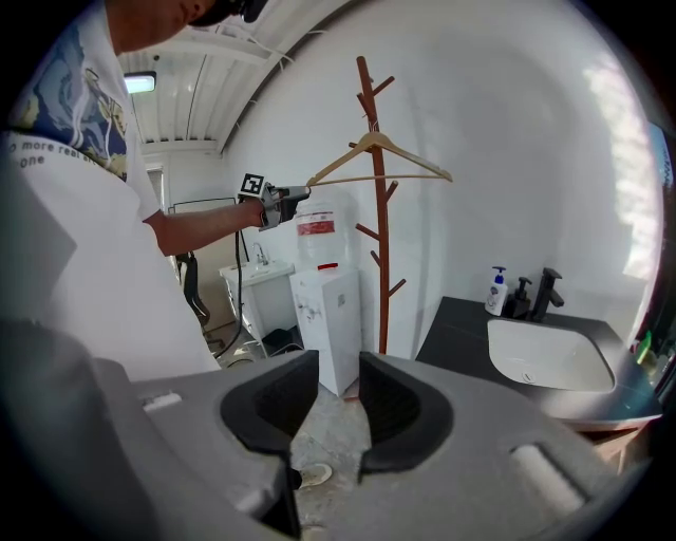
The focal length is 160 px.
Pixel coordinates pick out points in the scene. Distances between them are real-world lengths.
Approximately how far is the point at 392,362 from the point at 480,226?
2.188 ft

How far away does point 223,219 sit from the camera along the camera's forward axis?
334 mm

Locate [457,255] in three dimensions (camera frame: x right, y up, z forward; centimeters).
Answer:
(47.5, 6.7, 55.7)

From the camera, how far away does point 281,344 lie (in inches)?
46.15

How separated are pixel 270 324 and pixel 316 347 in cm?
62.1

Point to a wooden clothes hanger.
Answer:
(417, 161)

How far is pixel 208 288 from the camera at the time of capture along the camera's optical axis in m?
1.879

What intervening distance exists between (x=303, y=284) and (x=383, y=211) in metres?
0.537

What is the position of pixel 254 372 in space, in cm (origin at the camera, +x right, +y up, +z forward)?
(-4.4, -5.2, 6.8)

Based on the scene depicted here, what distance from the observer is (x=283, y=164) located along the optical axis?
1103 mm

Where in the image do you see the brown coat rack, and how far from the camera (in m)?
[379,264], 0.537 m

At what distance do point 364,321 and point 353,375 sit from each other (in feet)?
1.418

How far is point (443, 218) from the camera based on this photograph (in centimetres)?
55.9

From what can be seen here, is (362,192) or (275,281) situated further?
(275,281)

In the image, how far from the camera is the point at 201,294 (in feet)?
5.937

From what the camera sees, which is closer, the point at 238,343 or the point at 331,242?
the point at 331,242

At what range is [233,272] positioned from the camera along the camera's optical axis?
1.438m

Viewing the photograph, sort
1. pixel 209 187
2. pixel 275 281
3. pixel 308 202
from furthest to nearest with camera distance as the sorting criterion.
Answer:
pixel 209 187, pixel 275 281, pixel 308 202

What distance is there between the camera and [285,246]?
4.560 ft
